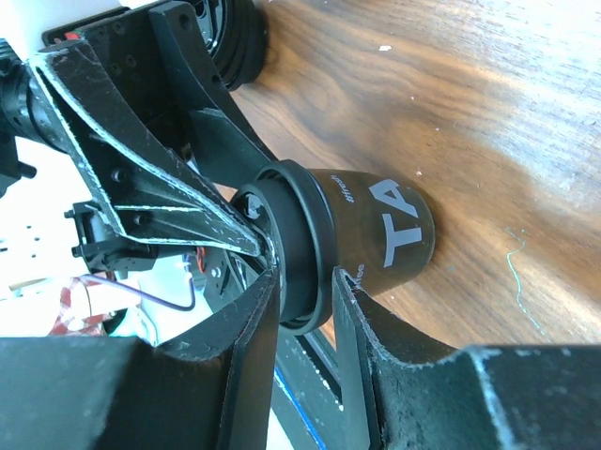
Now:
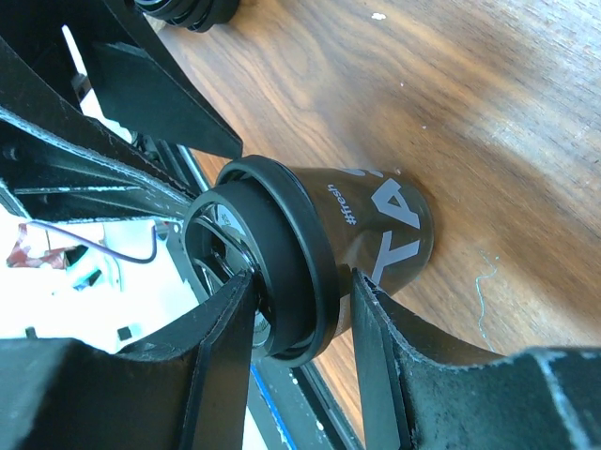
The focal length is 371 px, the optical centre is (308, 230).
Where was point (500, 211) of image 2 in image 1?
[517, 187]
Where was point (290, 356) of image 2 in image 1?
moved
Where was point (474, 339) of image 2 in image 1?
[515, 317]
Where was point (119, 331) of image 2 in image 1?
hidden
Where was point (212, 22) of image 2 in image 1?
[240, 81]
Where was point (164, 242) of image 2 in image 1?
[201, 291]
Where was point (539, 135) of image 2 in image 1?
[539, 112]
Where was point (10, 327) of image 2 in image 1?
hidden
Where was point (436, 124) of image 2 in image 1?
[447, 124]
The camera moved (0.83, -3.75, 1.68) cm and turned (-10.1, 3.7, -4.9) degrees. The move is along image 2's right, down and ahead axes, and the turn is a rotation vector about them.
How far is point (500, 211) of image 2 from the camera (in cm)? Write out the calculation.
In image 1: (517, 187)
Lens distortion: small
Corrected for the turn = (517, 187) rotated by (10.1, -3.7, 4.9) degrees = (498, 139)
Parallax in y = 139 - 211 = -72 px
Pixels from centre = 139 - 230 = -91 px
Depth = (focal length * move down - pixels from centre * move ahead) / parallax = (371 * (-3.75) - (-91) * 1.68) / (-72) = (-1391.25 - (-152.88)) / (-72) = -1238.37 / (-72) = 17.2 cm
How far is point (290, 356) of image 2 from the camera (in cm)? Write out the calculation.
In image 1: it moved, so can't triangulate
Depth ≈ 14.6 cm
